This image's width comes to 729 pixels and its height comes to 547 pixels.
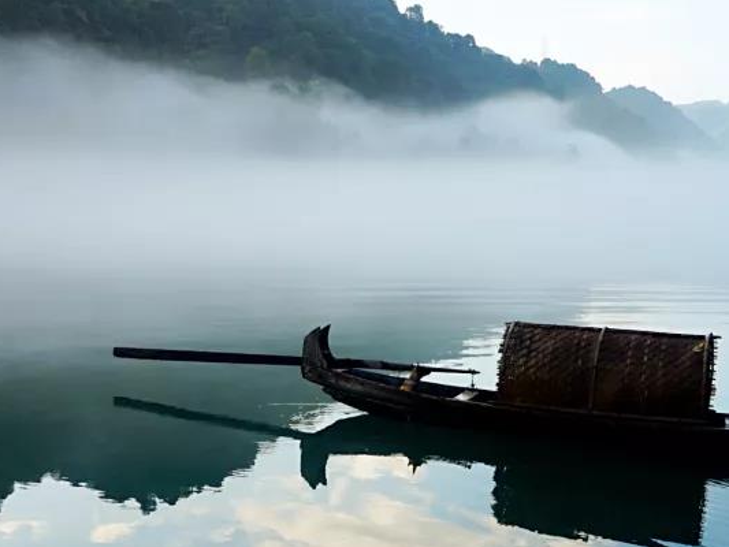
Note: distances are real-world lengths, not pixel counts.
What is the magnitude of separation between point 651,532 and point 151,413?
13.0m

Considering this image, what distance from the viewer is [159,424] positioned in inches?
897

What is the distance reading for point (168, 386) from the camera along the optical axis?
27.3 metres

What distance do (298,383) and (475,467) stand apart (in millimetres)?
9801

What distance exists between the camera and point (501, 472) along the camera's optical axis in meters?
18.8

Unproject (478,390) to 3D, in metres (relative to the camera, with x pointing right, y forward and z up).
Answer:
(2.49, 21.40, -2.58)

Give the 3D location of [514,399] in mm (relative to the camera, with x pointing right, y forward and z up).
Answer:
(2979, 19353, -2519)

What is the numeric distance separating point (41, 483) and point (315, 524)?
18.0 feet

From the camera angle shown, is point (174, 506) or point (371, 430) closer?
point (174, 506)

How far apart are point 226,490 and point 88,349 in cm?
1790

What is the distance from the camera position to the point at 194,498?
55.4ft

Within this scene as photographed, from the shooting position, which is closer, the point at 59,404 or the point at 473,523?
the point at 473,523

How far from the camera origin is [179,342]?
3471 centimetres

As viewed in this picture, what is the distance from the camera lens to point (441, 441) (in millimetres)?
20933

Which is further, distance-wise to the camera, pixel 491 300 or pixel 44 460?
pixel 491 300

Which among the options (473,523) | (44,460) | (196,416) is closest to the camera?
(473,523)

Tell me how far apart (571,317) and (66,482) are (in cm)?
2995

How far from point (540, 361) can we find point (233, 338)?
18.5m

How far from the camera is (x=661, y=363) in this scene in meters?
18.5

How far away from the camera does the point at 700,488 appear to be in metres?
17.5

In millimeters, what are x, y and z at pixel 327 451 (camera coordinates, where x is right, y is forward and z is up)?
(-788, 20455, -3785)

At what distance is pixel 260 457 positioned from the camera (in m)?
19.9

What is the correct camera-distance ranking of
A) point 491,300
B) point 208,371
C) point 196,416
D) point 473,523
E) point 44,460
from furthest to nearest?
1. point 491,300
2. point 208,371
3. point 196,416
4. point 44,460
5. point 473,523
